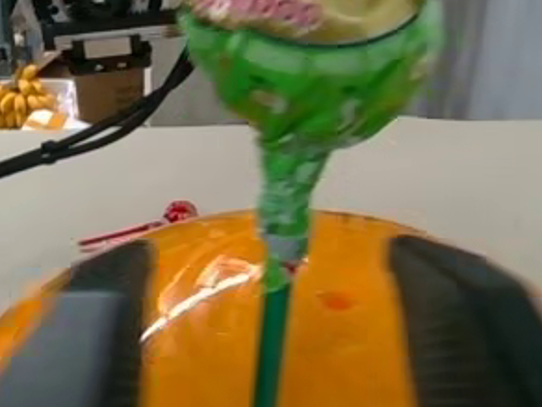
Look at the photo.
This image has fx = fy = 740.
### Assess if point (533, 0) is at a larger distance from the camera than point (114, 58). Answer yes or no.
Yes.

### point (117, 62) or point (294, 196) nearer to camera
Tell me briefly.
Point (294, 196), by the look of it.

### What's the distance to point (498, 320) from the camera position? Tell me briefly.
It's 0.073 m away.

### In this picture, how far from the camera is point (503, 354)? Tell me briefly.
Its depth is about 0.070 m.

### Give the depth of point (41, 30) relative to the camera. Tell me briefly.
It's about 0.292 m away.

